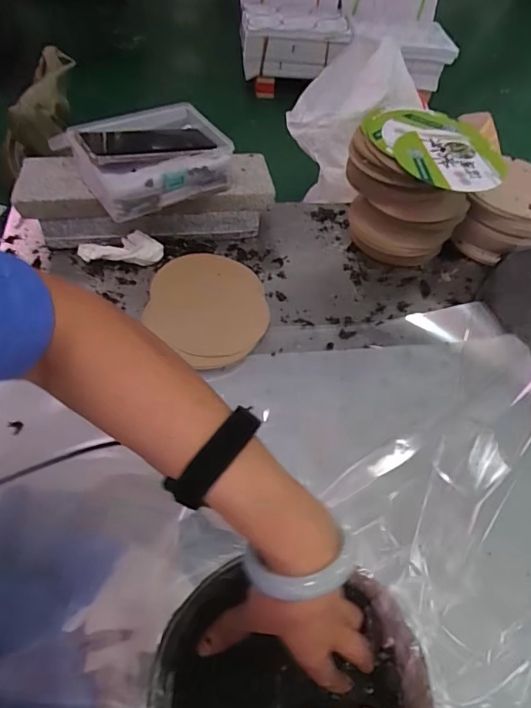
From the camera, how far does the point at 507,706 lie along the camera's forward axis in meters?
0.38

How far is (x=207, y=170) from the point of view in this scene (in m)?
0.61

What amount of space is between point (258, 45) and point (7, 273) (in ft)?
7.33

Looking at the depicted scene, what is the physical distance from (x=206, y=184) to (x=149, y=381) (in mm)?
405

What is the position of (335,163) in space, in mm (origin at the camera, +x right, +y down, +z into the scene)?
(181, -492, 1211)

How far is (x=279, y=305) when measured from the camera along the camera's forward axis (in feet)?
2.08

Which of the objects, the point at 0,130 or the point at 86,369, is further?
the point at 0,130

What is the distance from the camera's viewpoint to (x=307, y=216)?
75.6 centimetres

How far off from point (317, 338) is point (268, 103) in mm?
1989

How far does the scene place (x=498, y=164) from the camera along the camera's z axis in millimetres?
610

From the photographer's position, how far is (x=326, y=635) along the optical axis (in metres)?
0.31

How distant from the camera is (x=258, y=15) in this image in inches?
83.34

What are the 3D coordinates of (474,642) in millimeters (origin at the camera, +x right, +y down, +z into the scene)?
(192, 266, 430)

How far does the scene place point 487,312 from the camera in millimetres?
618

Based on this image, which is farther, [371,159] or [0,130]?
[0,130]

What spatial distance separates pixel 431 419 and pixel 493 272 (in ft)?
0.93

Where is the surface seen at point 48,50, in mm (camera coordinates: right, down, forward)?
(-668, -933, 1439)

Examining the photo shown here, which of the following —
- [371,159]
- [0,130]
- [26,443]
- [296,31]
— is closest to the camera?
[26,443]

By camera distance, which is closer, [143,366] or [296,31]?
[143,366]

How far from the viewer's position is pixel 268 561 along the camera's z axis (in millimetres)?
284

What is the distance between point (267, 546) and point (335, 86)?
1317 mm

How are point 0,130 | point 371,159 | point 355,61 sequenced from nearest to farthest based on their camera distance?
point 371,159 → point 355,61 → point 0,130

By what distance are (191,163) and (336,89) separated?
34.68 inches
